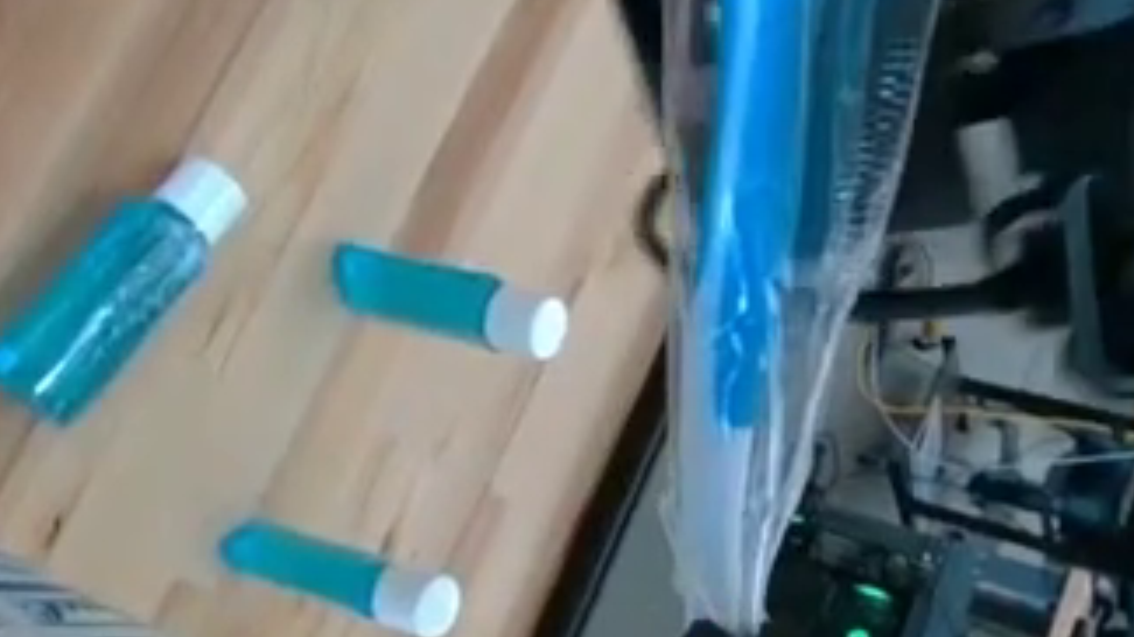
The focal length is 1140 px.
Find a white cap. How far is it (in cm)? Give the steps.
Position in the image: (530, 316)
Opposite edges: (484, 313), (565, 335)
Span in the image = sqrt((565 - 484)^2 + (335 - 313)^2) = 84 px
Actual span ≈ 2.9 cm
Distance = focal length * actual span / span in the image = 1140 * 2.9 / 84 = 39.4 cm
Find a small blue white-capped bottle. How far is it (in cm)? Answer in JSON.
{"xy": [442, 299], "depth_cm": 40.4}
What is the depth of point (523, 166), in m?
0.51
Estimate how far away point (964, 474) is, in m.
3.97
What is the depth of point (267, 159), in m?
0.39
